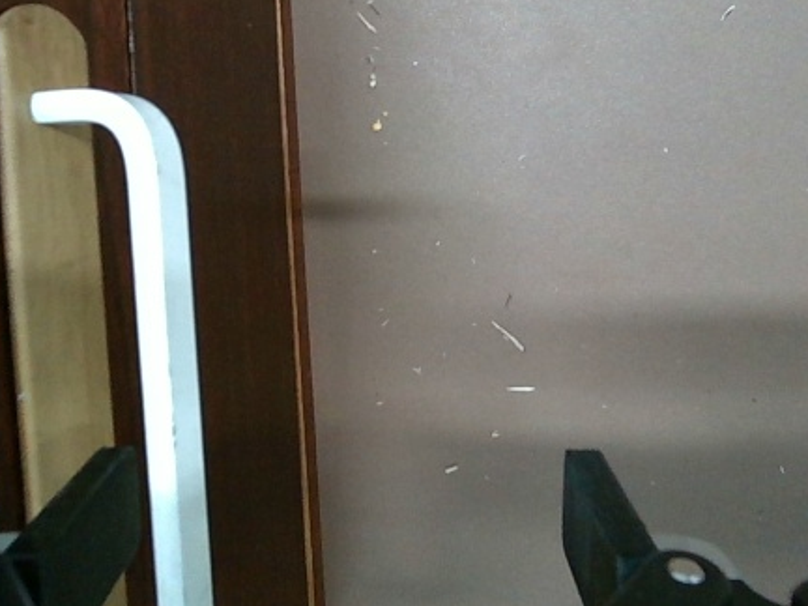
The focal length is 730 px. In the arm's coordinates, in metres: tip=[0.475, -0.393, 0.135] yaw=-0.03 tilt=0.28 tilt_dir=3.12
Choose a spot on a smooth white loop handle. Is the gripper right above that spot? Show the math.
Smooth white loop handle: at (148, 139)
Spot straight below the gripper: (468, 316)
Offset right in the image ~ -0.040 m
Offset up in the image ~ 0.077 m
Image right, in the arm's axes = (cos(yaw), sin(yaw)) = (cos(-0.03), sin(-0.03)) = (1.000, -0.030)
Image up, in the arm's axes = (-sin(yaw), cos(yaw)) = (0.030, 1.000)
Move = offset right * image right + offset up * image up = -0.040 * (1.000, -0.030) + 0.077 * (0.030, 1.000) = (-0.038, 0.078) m
Target = tip + move = (0.475, -0.393) + (-0.038, 0.078) = (0.437, -0.315) m
Distance to move = sqrt((-0.038)**2 + 0.078**2) = 0.087 m
Lined up (within 0.02 m)? 0.087 >= 0.02, so no
